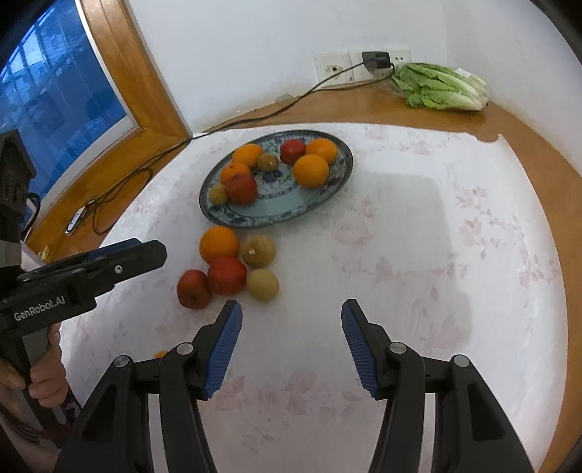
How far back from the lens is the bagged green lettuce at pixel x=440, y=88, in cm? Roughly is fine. 29 centimetres
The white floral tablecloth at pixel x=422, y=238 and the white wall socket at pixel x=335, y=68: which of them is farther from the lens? The white wall socket
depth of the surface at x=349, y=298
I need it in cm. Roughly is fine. 15 centimetres
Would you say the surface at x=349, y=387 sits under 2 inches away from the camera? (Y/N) N
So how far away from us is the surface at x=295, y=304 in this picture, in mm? 161 millimetres
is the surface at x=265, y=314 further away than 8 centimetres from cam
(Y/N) Y
